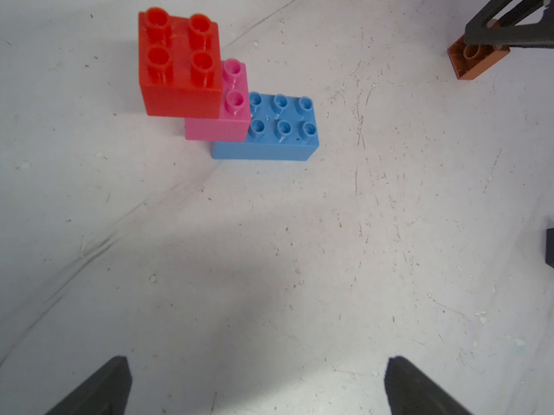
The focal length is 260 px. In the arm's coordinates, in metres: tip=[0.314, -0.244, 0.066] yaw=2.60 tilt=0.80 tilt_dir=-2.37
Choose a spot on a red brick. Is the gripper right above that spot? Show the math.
Red brick: pixel (179, 63)
Where the gripper would land: (238, 352)
Gap right in the picture ≈ -0.038 m
Gap up in the picture ≈ 0.107 m
Picture right, in the arm's axes = (cos(yaw), sin(yaw)) = (cos(2.60), sin(2.60)) = (-0.857, 0.516)
Picture up, in the arm's axes = (-sin(yaw), cos(yaw)) = (-0.516, -0.857)
Move = gap right × picture right + gap up × picture up = -0.038 × (-0.857, 0.516) + 0.107 × (-0.516, -0.857) = (-0.023, -0.111) m
Target = tip + move = (0.314, -0.244) + (-0.023, -0.111) = (0.291, -0.355) m
Distance to move = √((-0.023)² + (-0.111)²) = 0.113 m
Lined up (within 0.02 m)? 0.113 ≥ 0.02, so no
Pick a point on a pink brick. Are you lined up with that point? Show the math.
Pink brick: pixel (218, 128)
Where the gripper would land: (238, 352)
Gap right in the picture ≈ -0.019 m
Gap up in the picture ≈ 0.100 m
Picture right, in the arm's axes = (cos(yaw), sin(yaw)) = (cos(2.60), sin(2.60)) = (-0.857, 0.516)
Picture up, in the arm's axes = (-sin(yaw), cos(yaw)) = (-0.516, -0.857)
Move = gap right × picture right + gap up × picture up = -0.019 × (-0.857, 0.516) + 0.100 × (-0.516, -0.857) = (-0.035, -0.096) m
Target = tip + move = (0.314, -0.244) + (-0.035, -0.096) = (0.279, -0.340) m
Distance to move = √((-0.035)² + (-0.096)²) = 0.102 m
Lined up (within 0.02 m)? 0.102 ≥ 0.02, so no
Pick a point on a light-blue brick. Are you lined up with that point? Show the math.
Light-blue brick: pixel (266, 147)
Where the gripper would land: (238, 352)
Gap right in the picture ≈ 0.010 m
Gap up in the picture ≈ 0.105 m
Picture right, in the arm's axes = (cos(yaw), sin(yaw)) = (cos(2.60), sin(2.60)) = (-0.857, 0.516)
Picture up, in the arm's axes = (-sin(yaw), cos(yaw)) = (-0.516, -0.857)
Move = gap right × picture right + gap up × picture up = 0.010 × (-0.857, 0.516) + 0.105 × (-0.516, -0.857) = (-0.063, -0.085) m
Target = tip + move = (0.314, -0.244) + (-0.063, -0.085) = (0.251, -0.329) m
Distance to move = √((-0.063)² + (-0.085)²) = 0.106 m
Lined up (within 0.02 m)? 0.106 ≥ 0.02, so no
